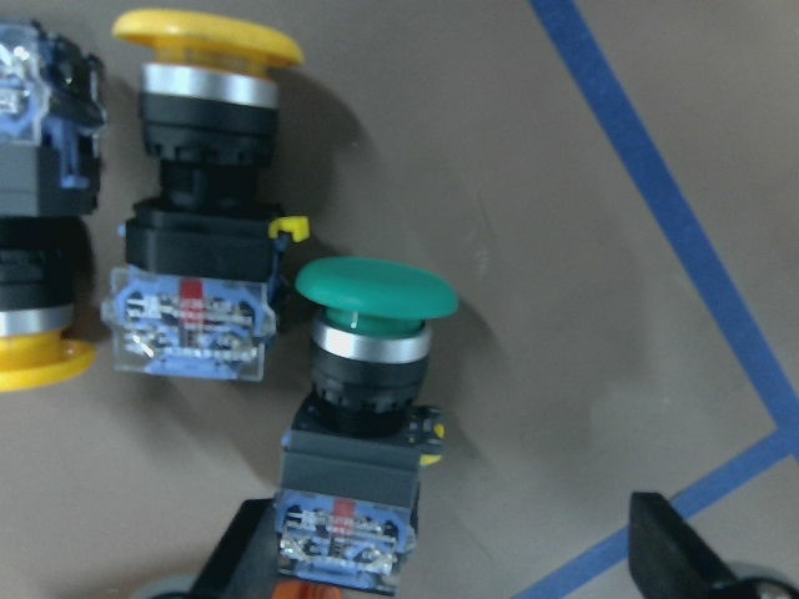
When shrinking the frame from the right edge only, which survives the crop longest, the green button at (367, 376) or the yellow button at (199, 189)?

the yellow button

Drawing a vertical line through the yellow button at (199, 189), how many of the green button at (367, 376) and the yellow button at (199, 189) lie strictly to its left in the picture: one or none?

none

Trimming the image from the bottom edge upward, which of the green button at (367, 376) or the yellow button at (199, 189) stays visible longer?

the yellow button

